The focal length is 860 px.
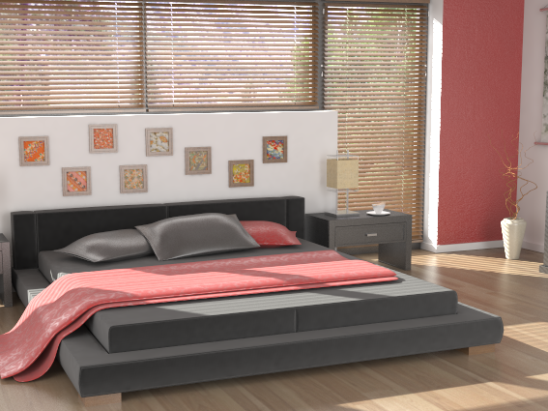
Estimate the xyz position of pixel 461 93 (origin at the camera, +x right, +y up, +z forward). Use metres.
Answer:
(1.54, 0.93, 7.25)

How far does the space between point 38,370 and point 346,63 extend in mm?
3936

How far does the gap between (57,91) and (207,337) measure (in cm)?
285

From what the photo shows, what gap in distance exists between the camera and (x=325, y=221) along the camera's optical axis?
6.33 metres

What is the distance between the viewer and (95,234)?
5409 millimetres

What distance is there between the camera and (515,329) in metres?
4.93

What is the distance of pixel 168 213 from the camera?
19.8 feet

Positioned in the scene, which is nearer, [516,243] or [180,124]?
[180,124]

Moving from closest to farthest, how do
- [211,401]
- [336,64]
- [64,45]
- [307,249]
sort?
[211,401] → [307,249] → [64,45] → [336,64]

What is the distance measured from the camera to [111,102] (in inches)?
245

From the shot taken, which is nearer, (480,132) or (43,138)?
(43,138)

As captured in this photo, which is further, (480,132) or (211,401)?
(480,132)

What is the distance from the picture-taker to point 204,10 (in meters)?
6.46

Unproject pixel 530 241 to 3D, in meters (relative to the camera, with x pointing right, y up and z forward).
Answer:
(2.18, -0.31, 7.48)

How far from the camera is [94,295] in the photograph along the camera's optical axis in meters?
4.18

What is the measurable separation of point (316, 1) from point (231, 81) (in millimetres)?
964

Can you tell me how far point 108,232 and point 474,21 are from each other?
11.9 ft

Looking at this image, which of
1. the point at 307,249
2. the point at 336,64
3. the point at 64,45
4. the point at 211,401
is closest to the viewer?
the point at 211,401

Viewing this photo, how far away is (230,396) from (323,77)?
12.2 ft

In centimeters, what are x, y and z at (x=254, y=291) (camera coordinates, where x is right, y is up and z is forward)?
(-10, -44, 438)

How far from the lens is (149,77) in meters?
6.34

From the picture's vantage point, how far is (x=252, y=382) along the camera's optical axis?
3.97 metres

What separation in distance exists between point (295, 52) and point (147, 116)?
55.6 inches
